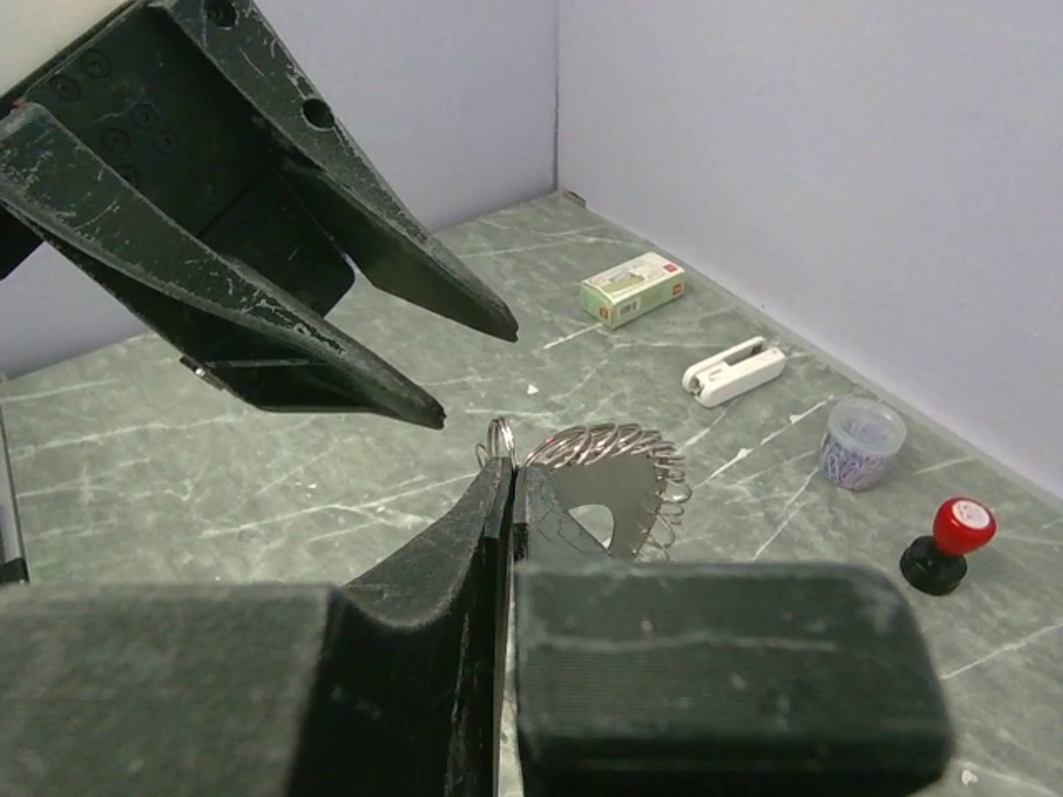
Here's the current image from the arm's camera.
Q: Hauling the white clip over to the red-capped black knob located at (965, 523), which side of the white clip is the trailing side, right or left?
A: Left.
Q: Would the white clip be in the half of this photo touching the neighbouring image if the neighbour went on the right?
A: Yes.
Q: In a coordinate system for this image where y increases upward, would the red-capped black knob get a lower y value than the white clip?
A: Yes.
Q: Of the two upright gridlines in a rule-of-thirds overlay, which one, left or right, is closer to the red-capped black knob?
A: Right.
